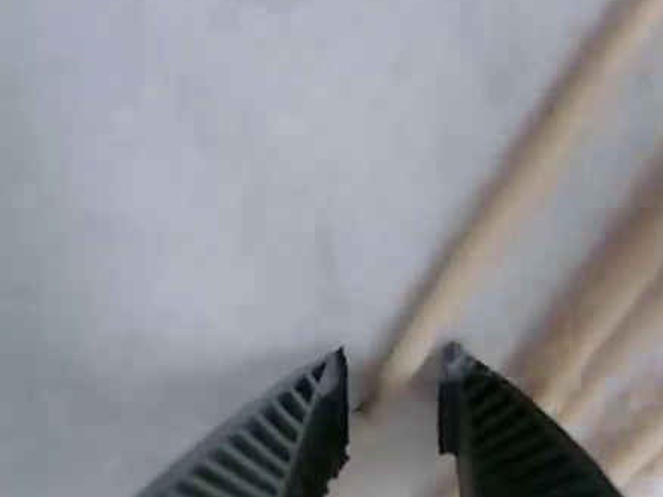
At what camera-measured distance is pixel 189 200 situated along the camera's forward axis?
0.391ft

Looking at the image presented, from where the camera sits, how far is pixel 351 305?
0.123 metres

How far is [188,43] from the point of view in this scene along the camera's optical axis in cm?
11.0

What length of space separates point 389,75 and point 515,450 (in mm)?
60

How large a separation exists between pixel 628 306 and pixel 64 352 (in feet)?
0.340

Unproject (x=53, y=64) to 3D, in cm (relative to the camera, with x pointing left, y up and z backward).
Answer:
(4.4, 2.9, -11.4)

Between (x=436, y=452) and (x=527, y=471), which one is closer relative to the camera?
(x=527, y=471)

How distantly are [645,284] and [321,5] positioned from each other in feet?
0.232

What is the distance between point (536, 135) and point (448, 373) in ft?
0.143

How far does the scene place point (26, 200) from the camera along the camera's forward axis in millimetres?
123

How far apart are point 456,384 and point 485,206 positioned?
0.101 feet

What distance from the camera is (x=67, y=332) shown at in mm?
132

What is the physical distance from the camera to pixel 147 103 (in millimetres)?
114

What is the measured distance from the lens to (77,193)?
12.1 cm

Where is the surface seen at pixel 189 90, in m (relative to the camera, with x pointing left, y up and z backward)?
(0.023, 0.025, -0.113)

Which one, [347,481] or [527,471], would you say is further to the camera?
[347,481]

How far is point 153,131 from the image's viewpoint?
0.116 m

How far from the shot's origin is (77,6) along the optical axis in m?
0.110

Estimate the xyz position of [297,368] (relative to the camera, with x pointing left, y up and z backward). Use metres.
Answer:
(0.006, -0.023, -0.128)

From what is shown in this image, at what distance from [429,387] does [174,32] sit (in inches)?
2.95
